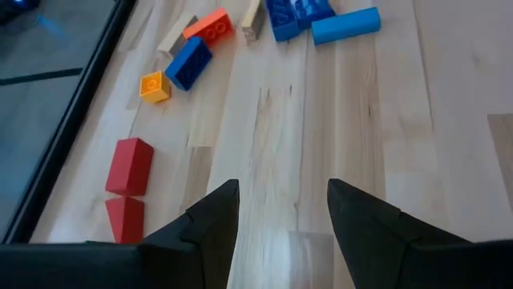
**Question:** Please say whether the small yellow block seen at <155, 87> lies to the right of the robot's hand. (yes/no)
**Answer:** no

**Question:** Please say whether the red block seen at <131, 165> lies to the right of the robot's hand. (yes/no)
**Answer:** no

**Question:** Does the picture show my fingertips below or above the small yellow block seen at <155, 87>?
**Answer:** below

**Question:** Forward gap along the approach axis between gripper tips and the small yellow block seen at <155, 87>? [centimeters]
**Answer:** 24.9 cm

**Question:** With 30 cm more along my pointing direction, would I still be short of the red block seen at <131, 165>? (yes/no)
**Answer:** no

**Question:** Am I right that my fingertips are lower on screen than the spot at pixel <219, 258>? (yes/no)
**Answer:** no

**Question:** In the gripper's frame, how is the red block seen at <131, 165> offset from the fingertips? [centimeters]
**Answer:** left by 15.1 cm, down by 6.1 cm, forward by 16.3 cm

